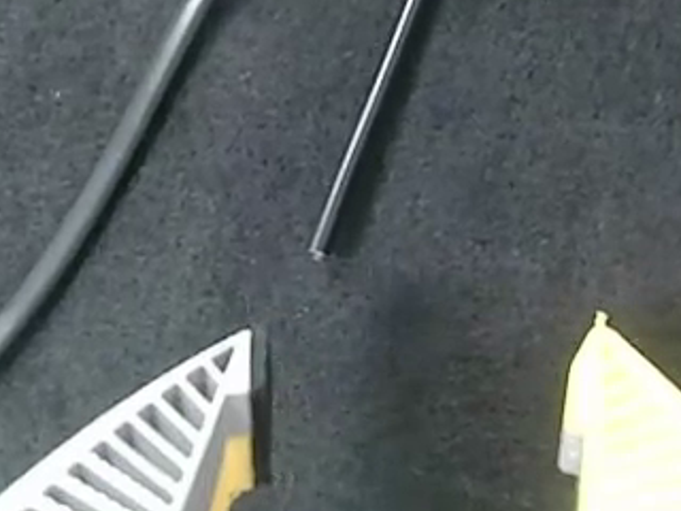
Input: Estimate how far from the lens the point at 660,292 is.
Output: I'd say 5.4 in.
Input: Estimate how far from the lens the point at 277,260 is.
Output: I'd say 5.6 in.
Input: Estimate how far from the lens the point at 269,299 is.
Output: I'd say 5.6 in.
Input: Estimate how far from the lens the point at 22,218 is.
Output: I'd say 5.7 in.
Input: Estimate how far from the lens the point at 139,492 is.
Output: I'd say 3.8 in.
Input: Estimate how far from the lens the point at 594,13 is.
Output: I'd say 5.4 in.
